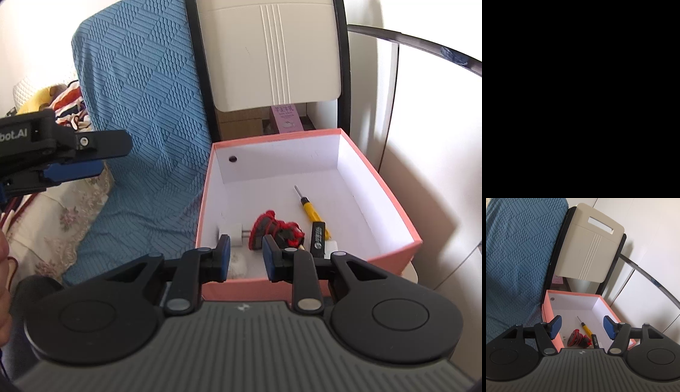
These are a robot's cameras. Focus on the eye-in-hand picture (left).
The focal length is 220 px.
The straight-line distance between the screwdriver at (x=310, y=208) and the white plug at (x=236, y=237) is 6 inches.
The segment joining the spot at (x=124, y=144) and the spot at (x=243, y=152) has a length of 16 inches.
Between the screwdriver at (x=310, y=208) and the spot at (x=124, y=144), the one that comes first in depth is the spot at (x=124, y=144).
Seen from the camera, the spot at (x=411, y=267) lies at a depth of 11 inches.
